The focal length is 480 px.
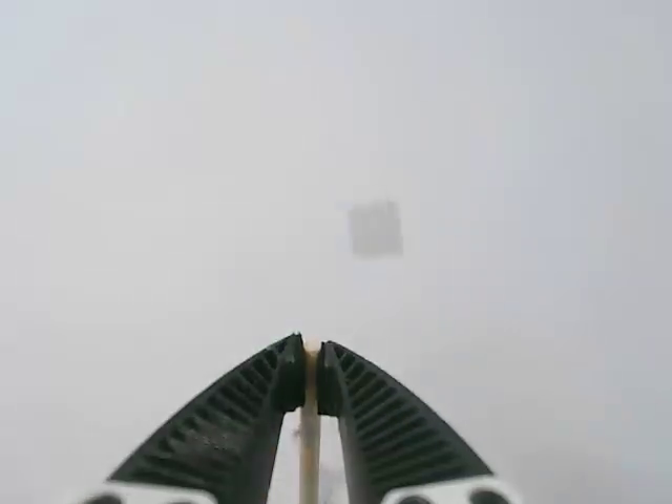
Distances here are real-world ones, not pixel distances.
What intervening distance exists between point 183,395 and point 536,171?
0.454 metres

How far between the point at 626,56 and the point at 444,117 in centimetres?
17.5

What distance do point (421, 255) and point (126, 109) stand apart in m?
0.356

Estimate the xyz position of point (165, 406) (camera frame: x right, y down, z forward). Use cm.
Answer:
(-19.2, 18.8, 55.7)

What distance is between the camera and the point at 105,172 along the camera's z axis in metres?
0.532

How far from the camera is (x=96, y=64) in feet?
1.696

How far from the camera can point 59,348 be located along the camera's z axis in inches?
22.18

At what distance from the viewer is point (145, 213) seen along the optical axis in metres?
0.533

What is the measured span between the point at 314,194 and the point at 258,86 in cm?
12.8

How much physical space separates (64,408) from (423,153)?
51.2cm

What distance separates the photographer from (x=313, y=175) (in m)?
0.509

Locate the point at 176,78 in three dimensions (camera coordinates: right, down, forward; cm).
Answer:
(-16.5, -17.9, 51.2)

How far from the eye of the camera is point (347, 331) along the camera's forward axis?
0.521 metres

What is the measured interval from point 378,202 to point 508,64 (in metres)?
0.183

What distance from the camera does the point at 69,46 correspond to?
0.517 metres

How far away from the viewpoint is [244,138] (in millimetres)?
514

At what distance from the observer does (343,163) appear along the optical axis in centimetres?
50.3

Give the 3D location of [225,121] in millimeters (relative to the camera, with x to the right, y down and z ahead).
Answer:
(-114, -134, 514)
